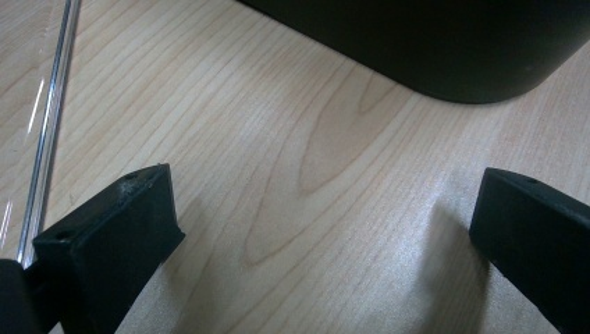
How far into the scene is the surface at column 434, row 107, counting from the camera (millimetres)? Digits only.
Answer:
115
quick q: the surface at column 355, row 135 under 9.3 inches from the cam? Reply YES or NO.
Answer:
YES
